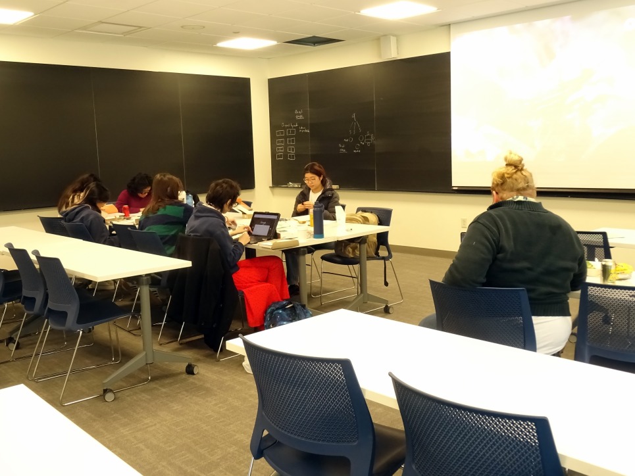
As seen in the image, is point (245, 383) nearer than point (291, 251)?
Yes

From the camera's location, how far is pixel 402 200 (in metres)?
8.03

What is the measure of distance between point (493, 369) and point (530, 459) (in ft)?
1.73

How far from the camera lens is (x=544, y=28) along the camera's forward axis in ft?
20.5

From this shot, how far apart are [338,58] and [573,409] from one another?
7531 mm

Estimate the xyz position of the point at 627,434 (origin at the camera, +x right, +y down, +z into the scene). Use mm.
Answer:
(705, 447, 1370)

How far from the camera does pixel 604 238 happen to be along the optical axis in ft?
12.0

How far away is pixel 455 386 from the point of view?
1.67 meters

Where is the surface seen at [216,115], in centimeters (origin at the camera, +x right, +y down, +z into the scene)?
(-148, -179, 879)

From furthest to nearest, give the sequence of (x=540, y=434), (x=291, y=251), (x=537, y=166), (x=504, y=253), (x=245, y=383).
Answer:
1. (x=537, y=166)
2. (x=291, y=251)
3. (x=245, y=383)
4. (x=504, y=253)
5. (x=540, y=434)

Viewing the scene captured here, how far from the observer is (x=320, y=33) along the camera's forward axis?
747 cm

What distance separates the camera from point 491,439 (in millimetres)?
1317

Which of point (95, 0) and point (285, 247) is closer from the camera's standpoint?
point (285, 247)

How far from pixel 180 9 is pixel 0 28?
2.19 metres

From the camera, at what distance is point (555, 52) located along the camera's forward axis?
20.3ft

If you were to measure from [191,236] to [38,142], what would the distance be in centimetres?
394

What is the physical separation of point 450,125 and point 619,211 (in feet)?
7.15

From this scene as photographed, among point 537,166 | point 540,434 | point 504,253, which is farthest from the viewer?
point 537,166

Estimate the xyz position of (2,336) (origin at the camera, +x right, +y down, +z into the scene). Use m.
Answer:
(-2.59, 0.82, 4.97)

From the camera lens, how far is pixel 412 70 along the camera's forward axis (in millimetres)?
7539

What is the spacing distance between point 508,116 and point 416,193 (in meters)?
1.61

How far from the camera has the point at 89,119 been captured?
747cm

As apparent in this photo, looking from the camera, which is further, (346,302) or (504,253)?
(346,302)
